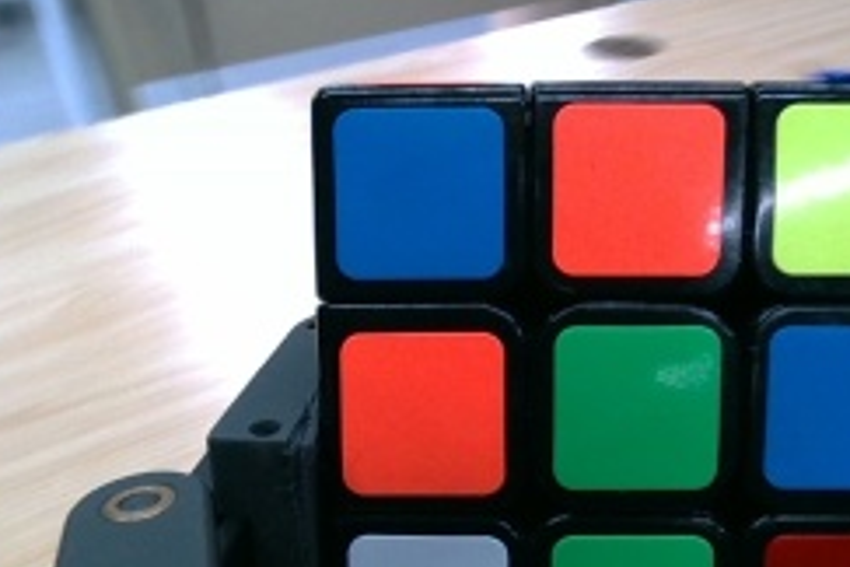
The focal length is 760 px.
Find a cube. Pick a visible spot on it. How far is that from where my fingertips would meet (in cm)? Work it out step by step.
Where the fingertips would meet: pixel (588, 360), depth ≈ 11.2 cm
Cube: pixel (638, 393), depth ≈ 7.6 cm
Ahead = object depth − fingertip depth = 7.6 − 11.2 = -3.6 cm
Right of the fingertips ≈ 0.2 cm
Down from the fingertips ≈ 0.3 cm
Straight-line distance = √(ahead² + right² + down²) = √((-3.6)² + 0.2² + 0.3²) = 3.6 cm
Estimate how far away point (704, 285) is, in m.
0.074
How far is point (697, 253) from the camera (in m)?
0.074
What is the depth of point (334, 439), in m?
0.078
